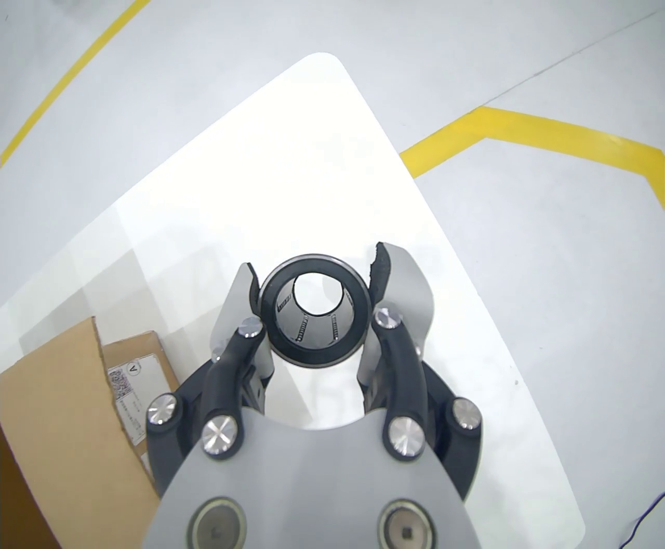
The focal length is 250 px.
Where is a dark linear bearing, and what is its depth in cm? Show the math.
Location: (308, 340)
Edge pixels: (296, 257), (336, 363)
Size in pixels = sqrt((336 - 296)**2 + (363 - 257)**2) = 113 px
Physical size ~ 5.0 cm
Distance from the camera = focal length * physical size / size in pixels = 250 * 5.0 / 113 = 11.1 cm
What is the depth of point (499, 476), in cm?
21.7
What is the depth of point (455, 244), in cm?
78.3
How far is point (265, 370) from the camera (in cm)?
9.1
